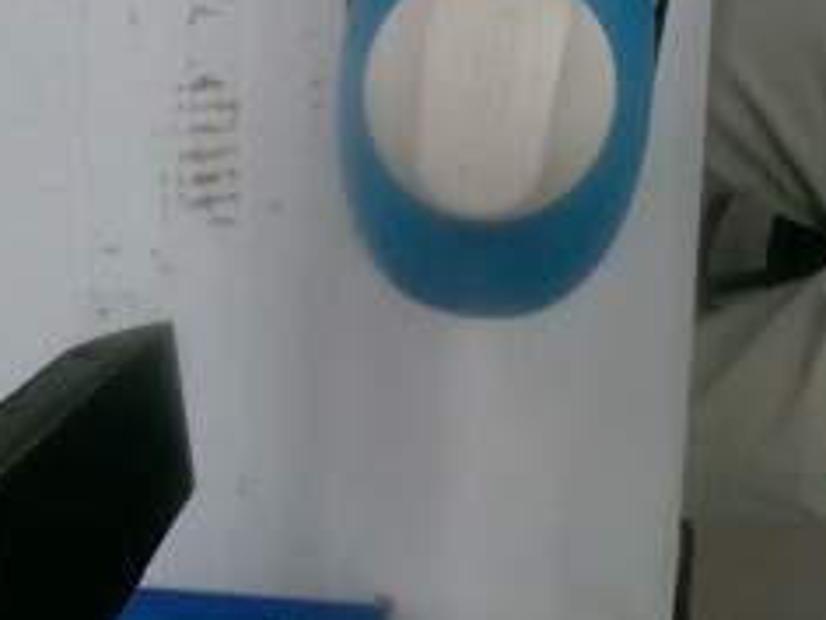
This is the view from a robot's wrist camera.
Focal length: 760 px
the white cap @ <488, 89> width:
3 cm
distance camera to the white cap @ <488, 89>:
9 cm
